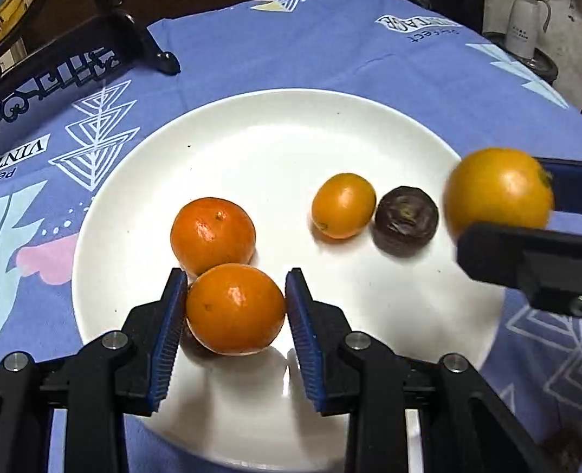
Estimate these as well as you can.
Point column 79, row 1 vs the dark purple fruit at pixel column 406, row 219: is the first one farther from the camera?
yep
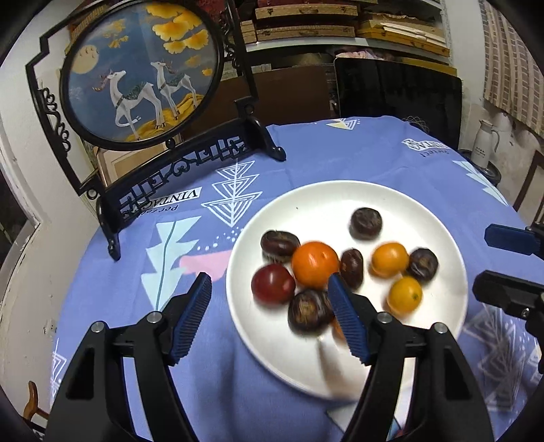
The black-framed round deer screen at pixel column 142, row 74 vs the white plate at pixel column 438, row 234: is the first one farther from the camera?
yep
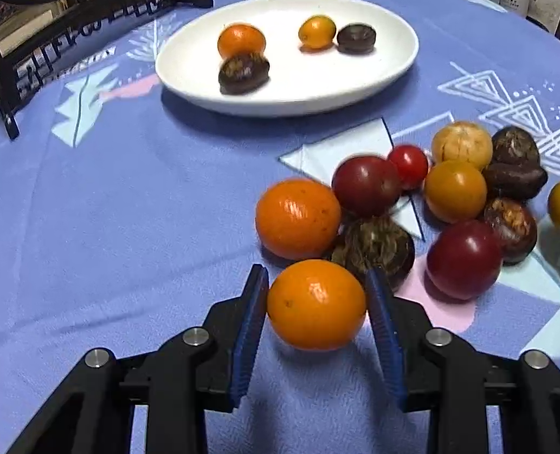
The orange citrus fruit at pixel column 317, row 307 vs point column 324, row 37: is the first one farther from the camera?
nope
